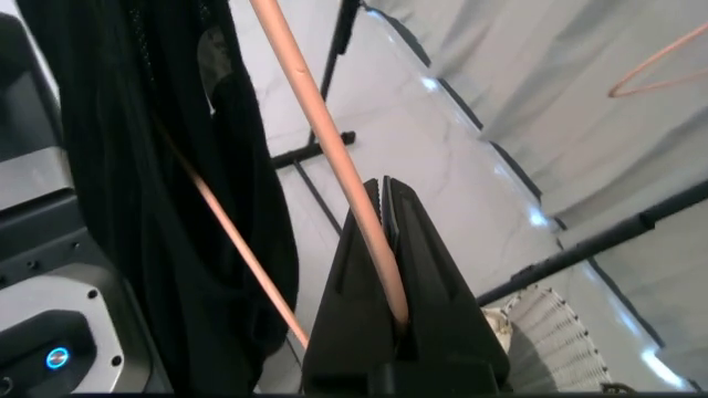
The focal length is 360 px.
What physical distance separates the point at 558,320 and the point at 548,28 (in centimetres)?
102.5

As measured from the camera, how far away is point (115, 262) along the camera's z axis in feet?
1.048

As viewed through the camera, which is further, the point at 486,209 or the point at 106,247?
the point at 486,209

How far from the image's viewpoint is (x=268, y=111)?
1.351 meters

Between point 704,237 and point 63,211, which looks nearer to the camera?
point 63,211

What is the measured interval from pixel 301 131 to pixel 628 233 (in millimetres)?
1069

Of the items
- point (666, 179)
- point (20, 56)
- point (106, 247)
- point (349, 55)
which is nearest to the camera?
point (106, 247)

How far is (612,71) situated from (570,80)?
0.452 feet

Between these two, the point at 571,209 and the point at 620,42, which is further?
the point at 571,209

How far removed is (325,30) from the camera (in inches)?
66.32

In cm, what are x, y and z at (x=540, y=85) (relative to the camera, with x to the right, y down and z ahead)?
(70.8, -42.9, 133.3)

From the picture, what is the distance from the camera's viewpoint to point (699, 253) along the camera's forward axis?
1.089 metres

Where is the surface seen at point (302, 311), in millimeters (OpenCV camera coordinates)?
(-141, 321, 1034)

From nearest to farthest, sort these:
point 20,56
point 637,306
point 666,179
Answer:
point 20,56 < point 666,179 < point 637,306

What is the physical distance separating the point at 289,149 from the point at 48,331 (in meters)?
1.040

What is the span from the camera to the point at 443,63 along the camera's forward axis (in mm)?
1616

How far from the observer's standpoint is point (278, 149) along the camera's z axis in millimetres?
1280

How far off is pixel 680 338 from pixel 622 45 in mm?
1004

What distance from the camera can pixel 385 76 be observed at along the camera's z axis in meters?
1.635

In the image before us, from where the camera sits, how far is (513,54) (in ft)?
4.608

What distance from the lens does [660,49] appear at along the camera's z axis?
102.0cm

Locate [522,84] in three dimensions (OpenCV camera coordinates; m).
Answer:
(0.655, -0.441, 1.361)

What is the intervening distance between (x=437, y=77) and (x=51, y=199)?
162.3 centimetres
